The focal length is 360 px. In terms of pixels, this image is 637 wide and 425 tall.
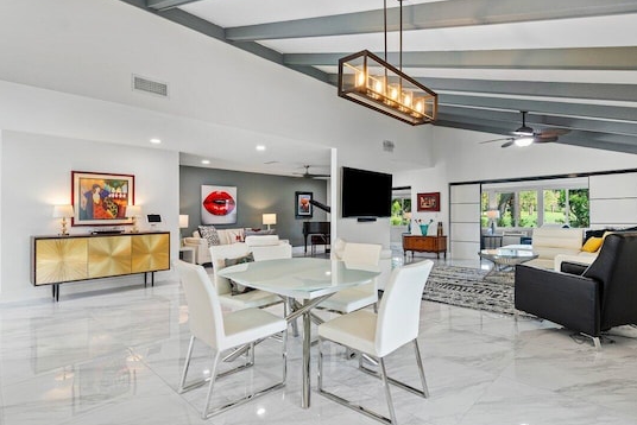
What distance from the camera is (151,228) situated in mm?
6533

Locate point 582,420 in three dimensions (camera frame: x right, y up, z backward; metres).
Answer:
(1.48, -1.17, -1.92)

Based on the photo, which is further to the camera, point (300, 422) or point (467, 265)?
point (467, 265)

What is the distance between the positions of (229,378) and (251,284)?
2.55ft

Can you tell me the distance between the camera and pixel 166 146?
6.17 meters

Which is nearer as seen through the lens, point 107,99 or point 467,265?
point 107,99

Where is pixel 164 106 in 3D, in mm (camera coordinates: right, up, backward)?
(-1624, 1125, -4008)

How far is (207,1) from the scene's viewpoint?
149 inches

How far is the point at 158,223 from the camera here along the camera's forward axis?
21.5 ft

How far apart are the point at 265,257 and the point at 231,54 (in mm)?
2566

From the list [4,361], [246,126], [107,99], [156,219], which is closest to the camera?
[4,361]

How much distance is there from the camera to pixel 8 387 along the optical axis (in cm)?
257

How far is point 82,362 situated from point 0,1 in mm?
2960

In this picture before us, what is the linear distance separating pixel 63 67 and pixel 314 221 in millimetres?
8576

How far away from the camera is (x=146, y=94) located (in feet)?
12.8

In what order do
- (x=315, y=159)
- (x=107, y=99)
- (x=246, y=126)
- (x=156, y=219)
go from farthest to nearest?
1. (x=315, y=159)
2. (x=156, y=219)
3. (x=246, y=126)
4. (x=107, y=99)

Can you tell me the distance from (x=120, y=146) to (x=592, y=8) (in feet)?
20.8

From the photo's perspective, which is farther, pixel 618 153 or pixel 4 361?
pixel 618 153

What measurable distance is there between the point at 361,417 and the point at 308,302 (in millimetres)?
827

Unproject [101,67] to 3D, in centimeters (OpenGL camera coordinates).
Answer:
(-204, 137, -361)

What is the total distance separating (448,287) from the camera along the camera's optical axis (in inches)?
218

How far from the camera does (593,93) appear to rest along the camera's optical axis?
12.5 ft

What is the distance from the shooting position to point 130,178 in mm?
6257
